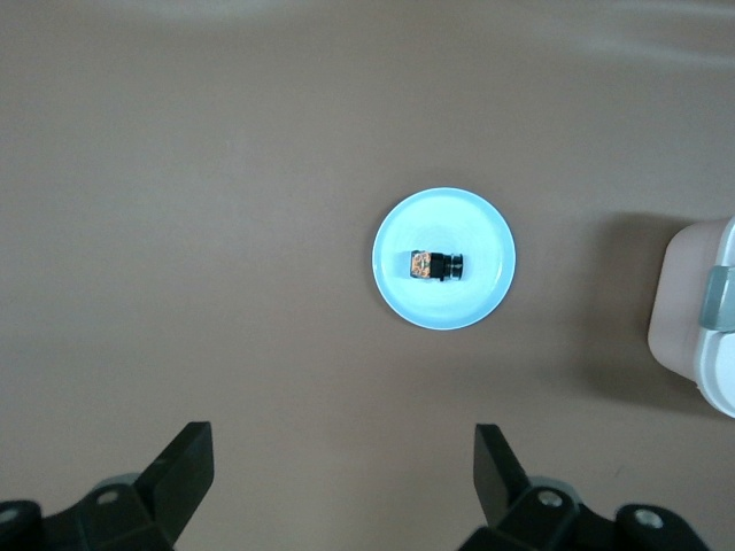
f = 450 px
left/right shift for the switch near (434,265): Right 9 centimetres
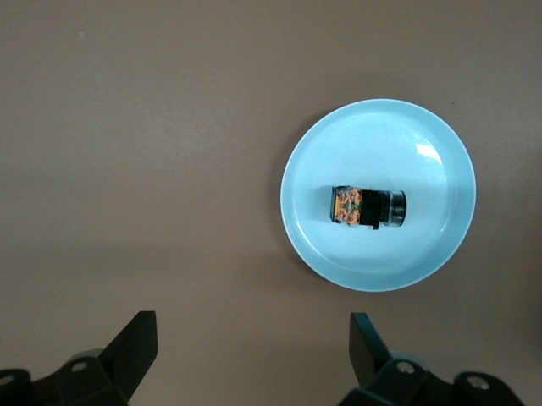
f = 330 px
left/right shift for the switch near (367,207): Right 10 centimetres
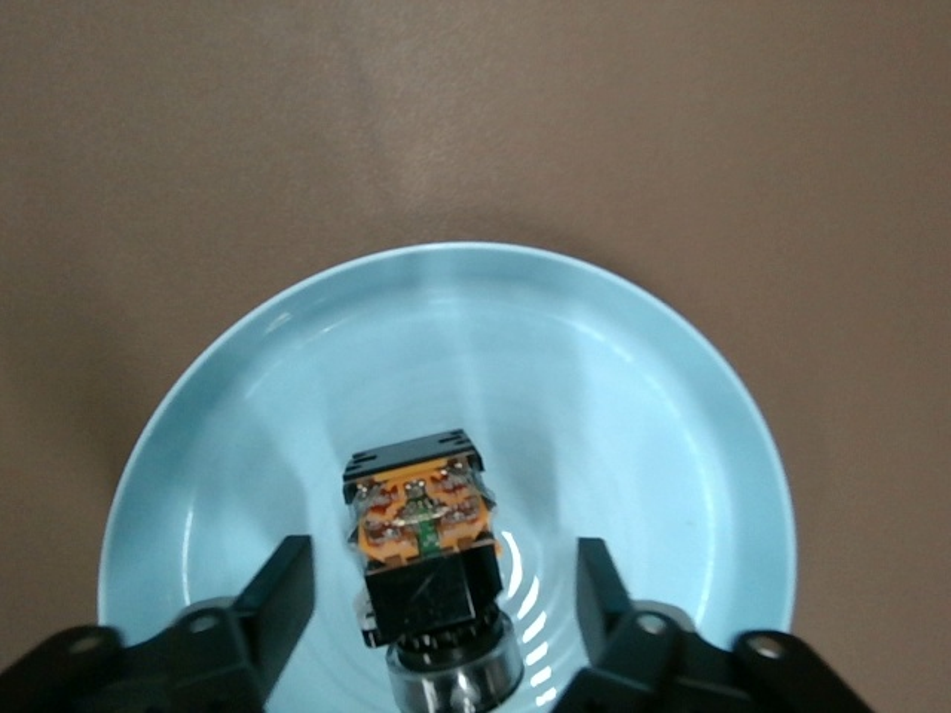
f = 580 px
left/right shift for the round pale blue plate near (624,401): Right 5 centimetres
